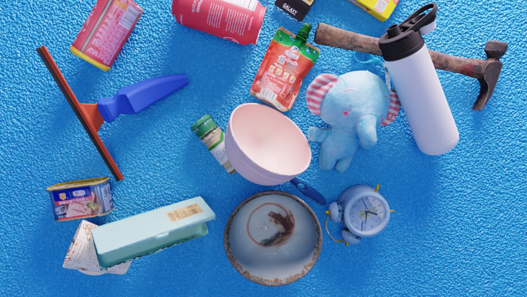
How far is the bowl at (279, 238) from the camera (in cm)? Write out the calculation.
Edges: (223, 238), (322, 238)
Actual size ≈ 17.1 cm
Apparent size = 322 − 223 = 99 px
Focal length ≈ 380 px
Distance = focal length × actual size / apparent size = 380 × 17.1 / 99 = 65.6 cm
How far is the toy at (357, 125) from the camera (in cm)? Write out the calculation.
Edges: (345, 73), (345, 171)
Actual size ≈ 16.3 cm
Apparent size = 171 − 73 = 98 px
Distance = focal length × actual size / apparent size = 380 × 16.3 / 98 = 63.2 cm
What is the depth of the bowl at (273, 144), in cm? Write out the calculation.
Edges: (225, 147), (310, 147)
Actual size ≈ 14.1 cm
Apparent size = 310 − 225 = 85 px
Distance = focal length × actual size / apparent size = 380 × 14.1 / 85 = 63.0 cm
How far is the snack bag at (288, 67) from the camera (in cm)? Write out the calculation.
Edges: (308, 23), (266, 103)
Actual size ≈ 15.5 cm
Apparent size = √((308 − 266)² + (103 − 23)²) = 90 px
Distance = focal length × actual size / apparent size = 380 × 15.5 / 90 = 65.4 cm
